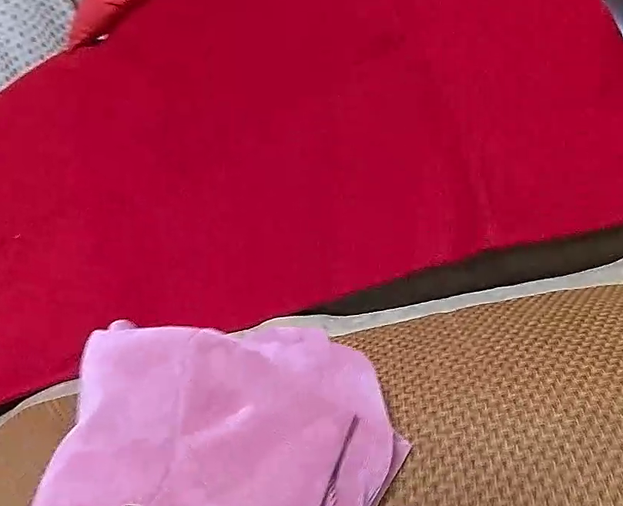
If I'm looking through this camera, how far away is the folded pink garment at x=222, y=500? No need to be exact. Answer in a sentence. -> That's 23 cm.
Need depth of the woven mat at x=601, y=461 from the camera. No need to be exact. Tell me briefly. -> Around 24 cm.
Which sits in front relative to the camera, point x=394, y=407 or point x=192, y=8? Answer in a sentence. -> I'd say point x=394, y=407.
